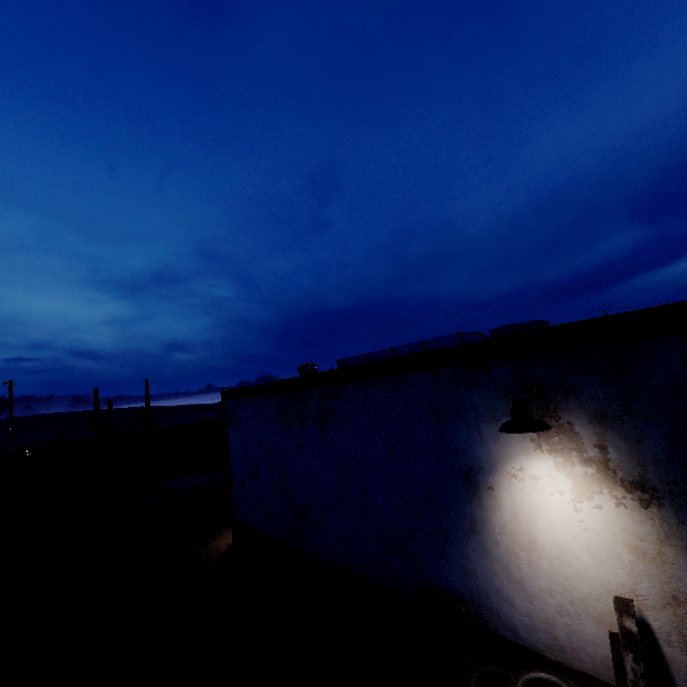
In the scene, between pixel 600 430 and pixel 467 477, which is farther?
pixel 467 477

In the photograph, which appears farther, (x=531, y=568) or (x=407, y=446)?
(x=407, y=446)

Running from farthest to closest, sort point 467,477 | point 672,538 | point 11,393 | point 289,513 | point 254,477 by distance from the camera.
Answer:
1. point 11,393
2. point 254,477
3. point 289,513
4. point 467,477
5. point 672,538

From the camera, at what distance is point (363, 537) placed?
5656 mm

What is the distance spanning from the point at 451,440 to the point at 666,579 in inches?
85.8

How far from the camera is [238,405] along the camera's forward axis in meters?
8.95

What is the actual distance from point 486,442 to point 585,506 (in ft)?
3.52

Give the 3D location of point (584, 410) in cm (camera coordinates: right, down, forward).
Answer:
(238, 66, 339)

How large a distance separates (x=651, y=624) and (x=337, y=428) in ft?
14.0

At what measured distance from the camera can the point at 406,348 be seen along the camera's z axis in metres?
8.76

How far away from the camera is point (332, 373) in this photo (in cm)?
606

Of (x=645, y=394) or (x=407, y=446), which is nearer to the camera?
(x=645, y=394)

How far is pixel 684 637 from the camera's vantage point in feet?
9.47

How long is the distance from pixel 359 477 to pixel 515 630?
106 inches

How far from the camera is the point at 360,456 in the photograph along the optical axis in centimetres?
569

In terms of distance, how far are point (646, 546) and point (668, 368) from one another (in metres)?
1.60

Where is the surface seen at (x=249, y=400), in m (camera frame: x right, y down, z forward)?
(-2.33, 1.42, 8.52)

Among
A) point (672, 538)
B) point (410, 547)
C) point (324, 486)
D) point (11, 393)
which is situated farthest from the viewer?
point (11, 393)

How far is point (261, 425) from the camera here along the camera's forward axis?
809 centimetres

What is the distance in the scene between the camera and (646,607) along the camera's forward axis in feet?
10.0

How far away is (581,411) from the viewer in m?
3.41

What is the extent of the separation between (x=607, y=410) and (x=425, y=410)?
2.04m

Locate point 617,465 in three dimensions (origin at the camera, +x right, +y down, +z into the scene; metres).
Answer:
(2.56, 1.14, 3.20)
